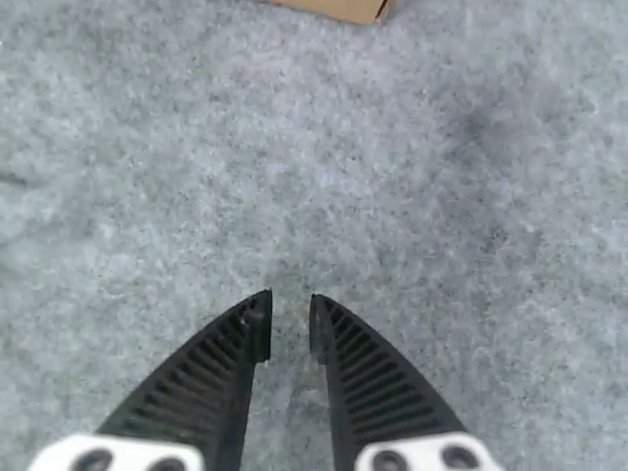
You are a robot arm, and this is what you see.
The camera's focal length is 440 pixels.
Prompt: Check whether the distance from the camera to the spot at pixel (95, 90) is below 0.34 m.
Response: yes

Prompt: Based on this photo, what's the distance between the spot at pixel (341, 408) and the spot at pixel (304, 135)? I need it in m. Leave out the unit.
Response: 0.116

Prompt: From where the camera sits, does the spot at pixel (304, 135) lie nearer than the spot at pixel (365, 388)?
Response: no

